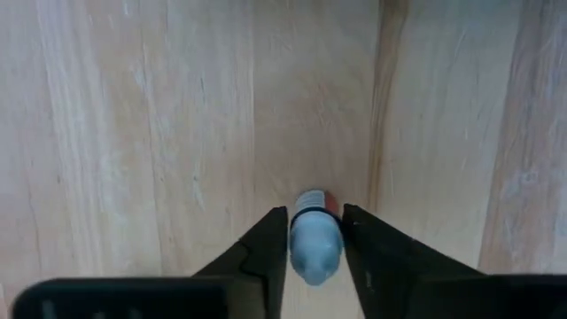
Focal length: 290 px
[request] I need to know which is nearer the camera, the spot at pixel x=66, y=163 or the tiny food coloring bottle at x=315, y=245.
[reply] the tiny food coloring bottle at x=315, y=245
[request] Taking 3 inches as the threshold, is the spot at pixel x=549, y=212 beyond it from the camera? True or false?
[reply] true
[request] Can you tell me which is farther away, the spot at pixel x=244, y=191 or the spot at pixel x=432, y=253?
[reply] the spot at pixel x=244, y=191
[request] In this picture, how far from the camera is the spot at pixel x=421, y=189, in inches?
[reply] roughly 4.2 inches
[request] Tell me how far into the scene the spot at pixel x=127, y=114 sits, measured from the camera. Measure in inches.
[reply] roughly 4.6 inches
[request] Along the viewing direction, how far away is the spot at pixel x=324, y=301, in inches?
[reply] roughly 4.9 inches
